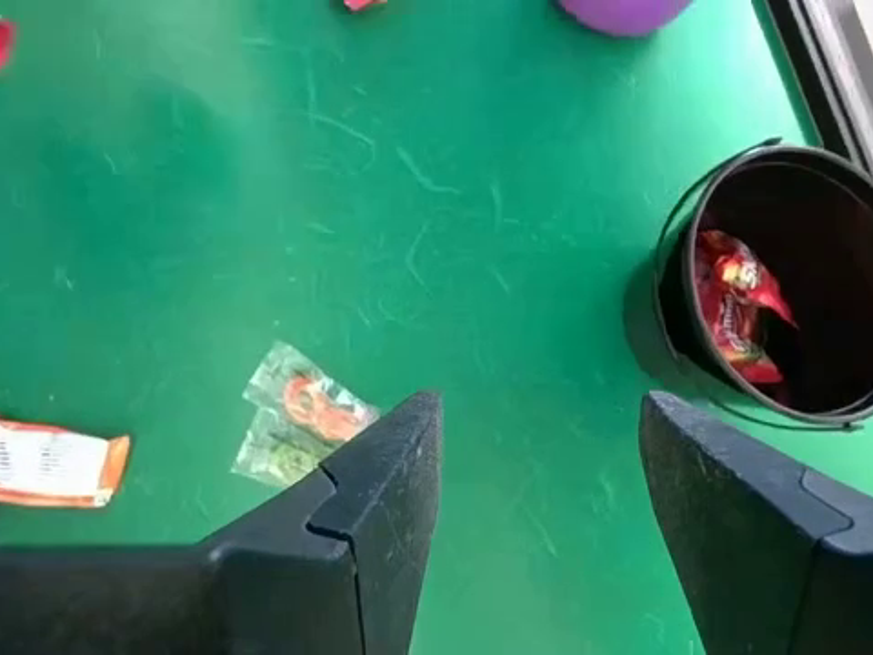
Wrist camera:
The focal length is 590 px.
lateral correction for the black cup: right
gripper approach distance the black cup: 27.7cm
